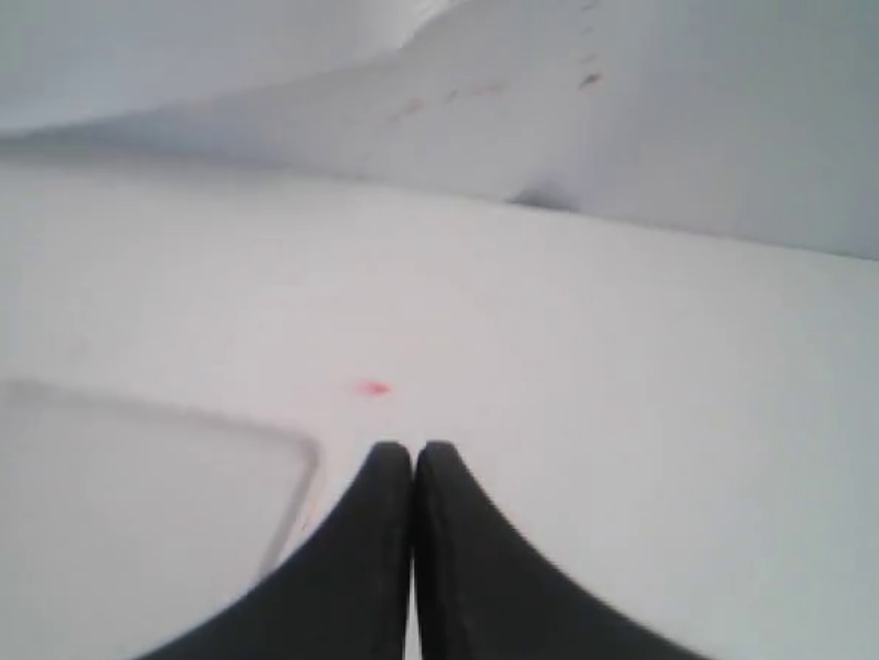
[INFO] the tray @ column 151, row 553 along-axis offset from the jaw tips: 9.7in
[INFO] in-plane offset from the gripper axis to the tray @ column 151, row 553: left 5.5in and down 7.5in
